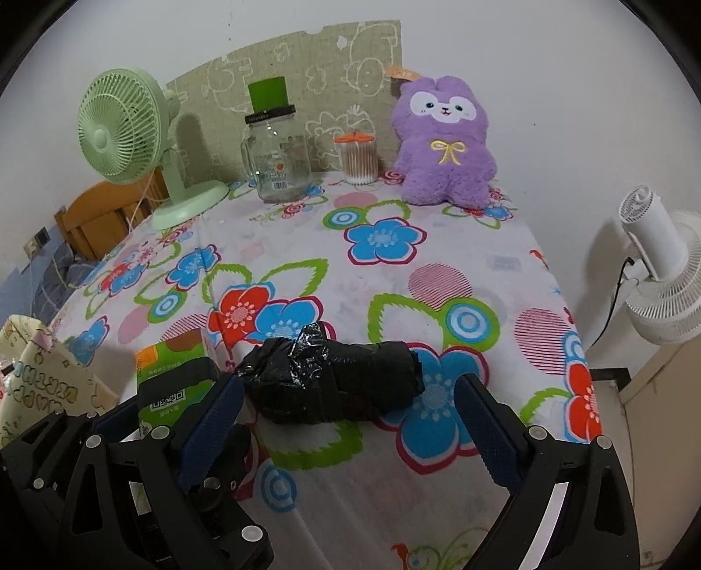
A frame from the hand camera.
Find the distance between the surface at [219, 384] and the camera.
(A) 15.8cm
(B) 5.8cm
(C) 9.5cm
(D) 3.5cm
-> (C)
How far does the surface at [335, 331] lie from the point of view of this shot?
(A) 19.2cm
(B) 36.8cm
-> (A)
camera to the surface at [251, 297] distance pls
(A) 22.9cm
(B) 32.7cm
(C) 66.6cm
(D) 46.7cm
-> (A)
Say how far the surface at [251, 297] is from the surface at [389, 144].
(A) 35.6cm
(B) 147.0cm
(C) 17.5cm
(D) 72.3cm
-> (A)
